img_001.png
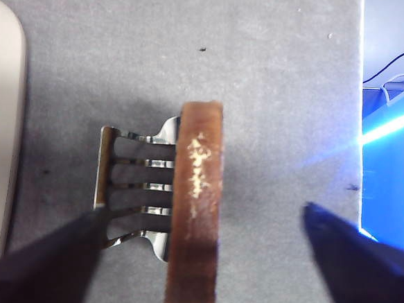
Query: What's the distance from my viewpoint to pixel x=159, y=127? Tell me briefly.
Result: 10.4 inches.
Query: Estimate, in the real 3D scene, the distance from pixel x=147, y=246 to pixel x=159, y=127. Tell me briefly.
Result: Close to 3.9 inches.
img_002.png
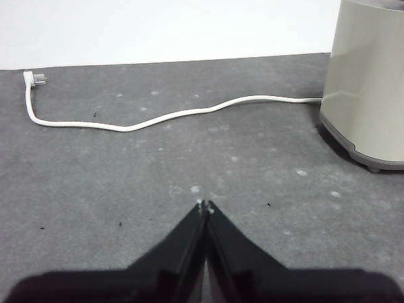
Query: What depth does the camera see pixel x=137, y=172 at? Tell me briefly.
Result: About 14.4 inches.
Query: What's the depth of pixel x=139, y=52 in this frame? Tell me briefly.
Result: Estimated at 29.0 inches.
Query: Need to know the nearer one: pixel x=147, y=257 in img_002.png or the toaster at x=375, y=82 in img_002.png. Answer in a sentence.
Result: Pixel x=147, y=257 in img_002.png is closer.
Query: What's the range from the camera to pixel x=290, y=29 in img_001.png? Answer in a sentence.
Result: That's 10.1 inches.
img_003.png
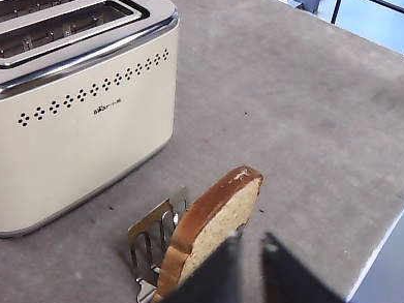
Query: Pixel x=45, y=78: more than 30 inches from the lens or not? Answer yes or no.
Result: No
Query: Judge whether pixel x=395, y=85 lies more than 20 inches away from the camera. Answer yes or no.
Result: Yes
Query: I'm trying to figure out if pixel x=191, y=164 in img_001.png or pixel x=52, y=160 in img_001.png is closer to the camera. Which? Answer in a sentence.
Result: Pretty sure it's pixel x=191, y=164 in img_001.png.
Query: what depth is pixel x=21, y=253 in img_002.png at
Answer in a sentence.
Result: I'd estimate 10.6 inches.
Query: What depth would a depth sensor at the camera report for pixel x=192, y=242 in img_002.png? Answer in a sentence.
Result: Pixel x=192, y=242 in img_002.png sits about 3.7 inches away.
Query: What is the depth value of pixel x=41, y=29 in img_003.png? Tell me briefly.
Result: 17.6 inches from the camera.
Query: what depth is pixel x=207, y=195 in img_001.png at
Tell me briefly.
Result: Looks like 4.1 inches.
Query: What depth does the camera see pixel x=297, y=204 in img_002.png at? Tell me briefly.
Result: Maybe 12.1 inches.
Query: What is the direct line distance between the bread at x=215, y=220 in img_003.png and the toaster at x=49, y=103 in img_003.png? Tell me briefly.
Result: approx 6.7 inches
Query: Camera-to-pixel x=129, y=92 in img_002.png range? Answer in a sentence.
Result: That's 23.1 inches.
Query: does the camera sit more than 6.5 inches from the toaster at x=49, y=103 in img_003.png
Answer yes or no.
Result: Yes
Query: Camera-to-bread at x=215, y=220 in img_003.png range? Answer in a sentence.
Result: It's 13.1 inches away.
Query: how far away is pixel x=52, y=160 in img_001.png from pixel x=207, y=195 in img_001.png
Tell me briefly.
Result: Best guess: 8.3 inches.
